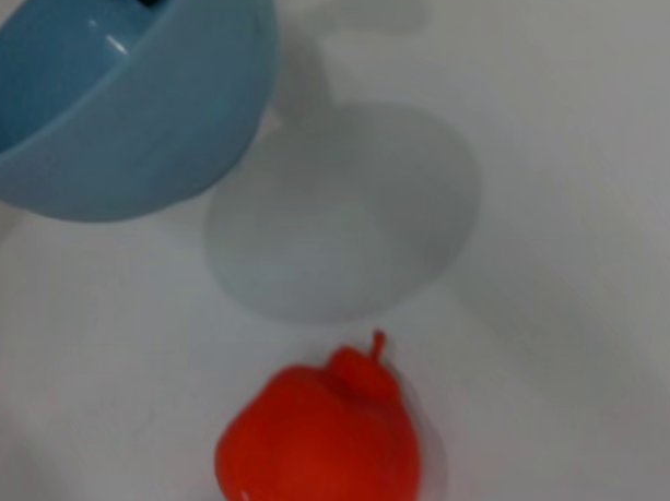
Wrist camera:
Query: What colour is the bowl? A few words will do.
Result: Blue
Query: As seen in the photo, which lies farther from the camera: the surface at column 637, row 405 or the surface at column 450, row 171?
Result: surface at column 450, row 171
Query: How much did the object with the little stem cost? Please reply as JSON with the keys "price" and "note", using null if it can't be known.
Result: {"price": null, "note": "The photo doesn't show what it cost, so I can't tell."}
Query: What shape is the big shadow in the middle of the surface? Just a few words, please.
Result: Roughly oval
